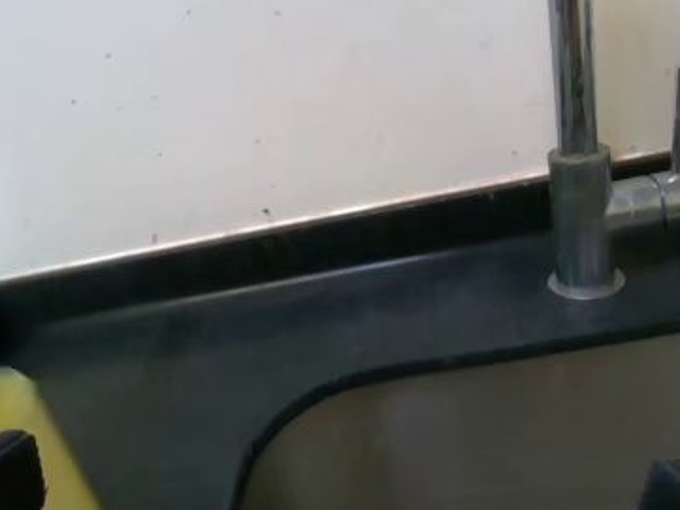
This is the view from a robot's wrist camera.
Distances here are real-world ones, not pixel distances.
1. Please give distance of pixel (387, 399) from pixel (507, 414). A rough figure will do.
7cm
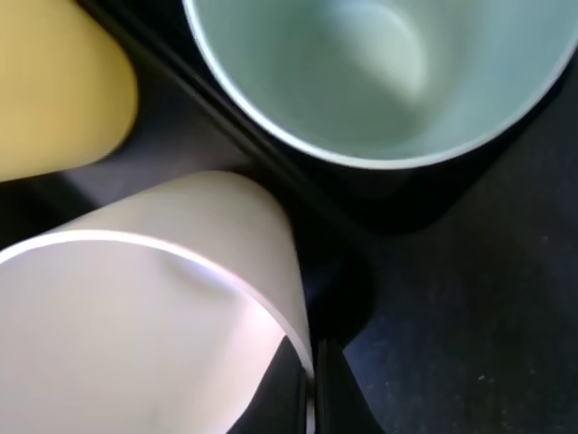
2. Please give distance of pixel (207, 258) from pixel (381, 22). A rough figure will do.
12cm
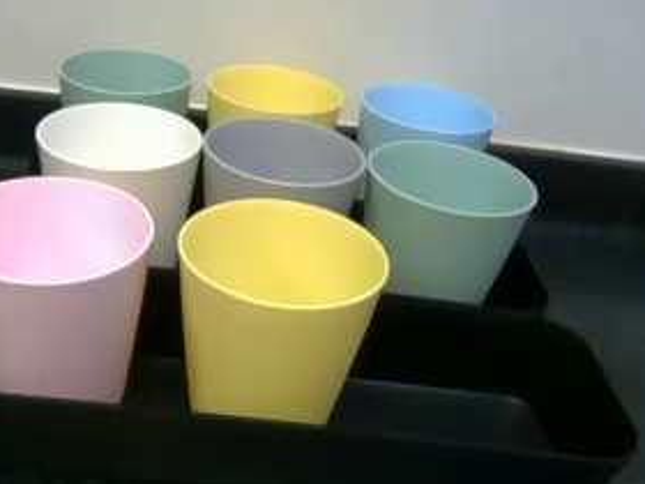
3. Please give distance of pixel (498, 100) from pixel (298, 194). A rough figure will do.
22cm
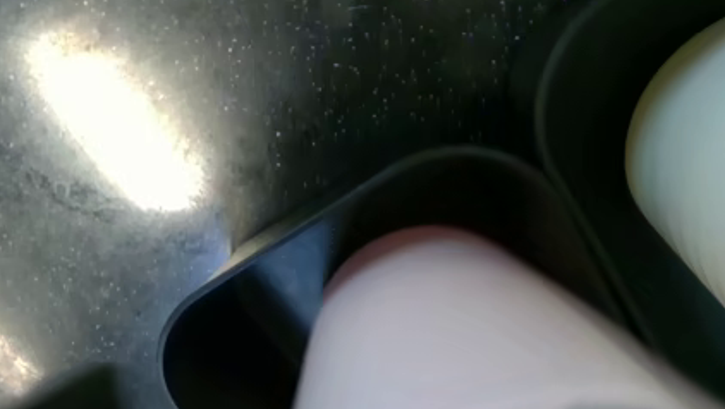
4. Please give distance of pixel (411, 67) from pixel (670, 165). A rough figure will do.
6cm
